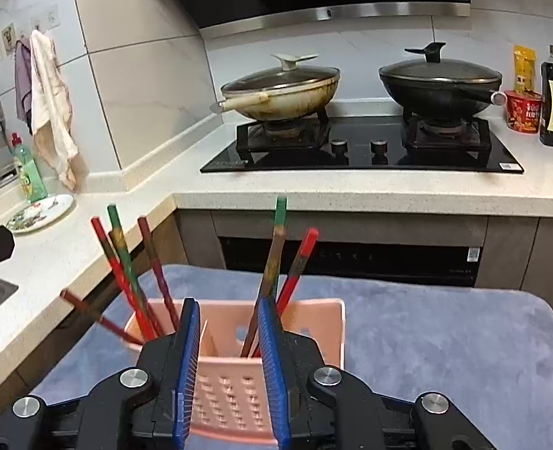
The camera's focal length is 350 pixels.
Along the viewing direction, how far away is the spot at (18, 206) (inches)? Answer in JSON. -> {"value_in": 34.9}
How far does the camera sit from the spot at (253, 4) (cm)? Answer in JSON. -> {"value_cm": 96.1}
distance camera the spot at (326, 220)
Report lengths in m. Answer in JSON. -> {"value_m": 0.717}
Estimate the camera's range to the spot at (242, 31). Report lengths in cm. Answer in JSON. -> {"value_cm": 106.4}
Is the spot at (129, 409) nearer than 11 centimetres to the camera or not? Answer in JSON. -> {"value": true}
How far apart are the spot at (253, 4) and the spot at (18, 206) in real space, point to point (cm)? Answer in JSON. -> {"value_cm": 97.3}
